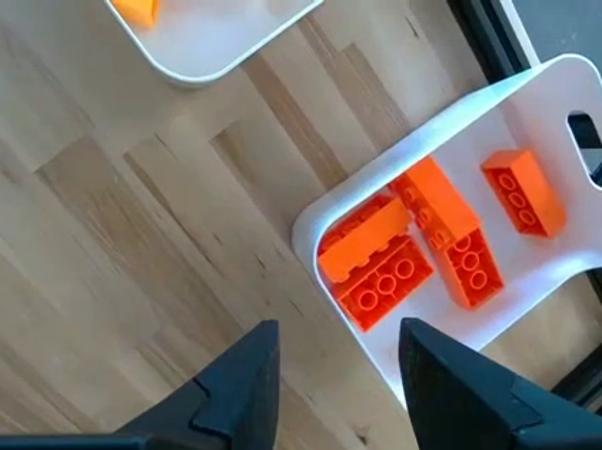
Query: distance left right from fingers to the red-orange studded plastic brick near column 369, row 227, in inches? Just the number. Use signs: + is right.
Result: +1.2
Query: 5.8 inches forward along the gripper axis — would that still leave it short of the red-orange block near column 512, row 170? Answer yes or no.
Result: yes
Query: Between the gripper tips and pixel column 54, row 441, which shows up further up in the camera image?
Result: the gripper tips
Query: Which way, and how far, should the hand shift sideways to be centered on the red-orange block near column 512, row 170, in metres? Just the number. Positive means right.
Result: +0.130
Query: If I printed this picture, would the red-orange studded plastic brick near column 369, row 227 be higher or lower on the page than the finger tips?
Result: higher
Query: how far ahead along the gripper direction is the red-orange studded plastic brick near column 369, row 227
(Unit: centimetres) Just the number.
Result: 18.1
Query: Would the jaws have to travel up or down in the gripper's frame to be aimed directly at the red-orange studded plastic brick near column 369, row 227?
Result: down
